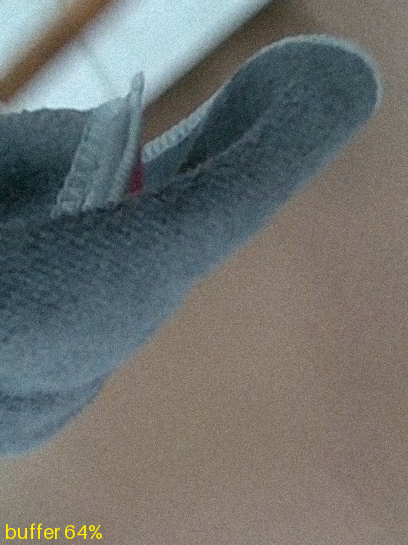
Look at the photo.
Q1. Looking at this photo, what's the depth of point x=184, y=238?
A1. 148 mm

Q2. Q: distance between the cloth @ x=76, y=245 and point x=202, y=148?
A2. 44 mm

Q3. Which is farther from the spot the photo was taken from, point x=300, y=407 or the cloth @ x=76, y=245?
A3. Point x=300, y=407

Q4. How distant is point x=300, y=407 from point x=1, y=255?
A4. 320 mm

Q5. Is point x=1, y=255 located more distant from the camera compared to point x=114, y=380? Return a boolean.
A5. False

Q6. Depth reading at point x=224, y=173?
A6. 153 mm

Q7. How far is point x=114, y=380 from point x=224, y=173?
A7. 323 mm

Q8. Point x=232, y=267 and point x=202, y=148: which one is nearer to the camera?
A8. Point x=202, y=148

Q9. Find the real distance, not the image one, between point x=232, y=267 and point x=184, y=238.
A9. 255 mm

